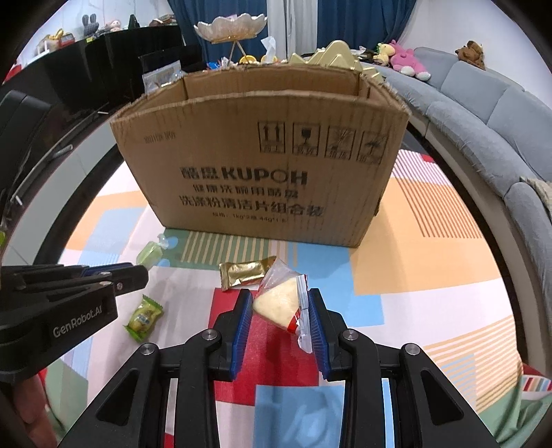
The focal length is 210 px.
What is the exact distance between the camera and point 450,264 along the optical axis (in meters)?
0.20

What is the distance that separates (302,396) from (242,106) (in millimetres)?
209

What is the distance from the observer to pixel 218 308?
181 mm

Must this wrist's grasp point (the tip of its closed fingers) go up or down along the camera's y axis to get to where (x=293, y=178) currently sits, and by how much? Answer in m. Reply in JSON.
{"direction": "up", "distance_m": 0.079}

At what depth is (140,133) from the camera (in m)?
0.13

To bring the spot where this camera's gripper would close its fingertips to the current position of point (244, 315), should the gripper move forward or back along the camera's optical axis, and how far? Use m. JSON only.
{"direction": "back", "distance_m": 0.037}

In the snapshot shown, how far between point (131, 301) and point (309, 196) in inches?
8.33

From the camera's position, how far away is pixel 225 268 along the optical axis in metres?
0.20

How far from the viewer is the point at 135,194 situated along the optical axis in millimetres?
292

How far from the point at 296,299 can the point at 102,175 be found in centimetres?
158.9

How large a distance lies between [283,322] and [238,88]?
26.2 centimetres

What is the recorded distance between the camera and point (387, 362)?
0.06 m

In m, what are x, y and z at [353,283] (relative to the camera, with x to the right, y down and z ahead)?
(0.071, 0.045, 0.192)

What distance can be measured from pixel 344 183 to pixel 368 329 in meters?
0.13

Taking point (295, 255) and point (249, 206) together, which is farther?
point (295, 255)

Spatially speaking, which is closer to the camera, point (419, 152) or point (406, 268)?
point (406, 268)

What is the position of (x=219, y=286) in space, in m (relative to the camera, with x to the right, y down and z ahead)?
(-0.057, 0.048, 0.195)

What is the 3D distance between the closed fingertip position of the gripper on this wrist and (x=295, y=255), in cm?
8.7

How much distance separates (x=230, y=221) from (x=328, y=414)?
198mm

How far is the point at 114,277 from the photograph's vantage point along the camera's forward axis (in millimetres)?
98

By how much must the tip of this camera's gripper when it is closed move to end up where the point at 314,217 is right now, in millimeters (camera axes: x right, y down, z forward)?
(30, -54, 55)

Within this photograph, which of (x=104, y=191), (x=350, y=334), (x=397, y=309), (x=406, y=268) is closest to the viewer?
(x=350, y=334)

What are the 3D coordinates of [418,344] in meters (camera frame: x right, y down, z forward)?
(0.130, 0.100, 0.148)

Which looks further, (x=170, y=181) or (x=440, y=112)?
(x=440, y=112)

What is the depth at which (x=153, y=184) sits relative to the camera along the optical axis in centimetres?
17.6

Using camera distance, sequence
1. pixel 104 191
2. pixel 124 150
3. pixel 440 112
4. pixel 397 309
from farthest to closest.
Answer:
pixel 440 112 → pixel 104 191 → pixel 397 309 → pixel 124 150

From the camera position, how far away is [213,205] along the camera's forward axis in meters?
0.19
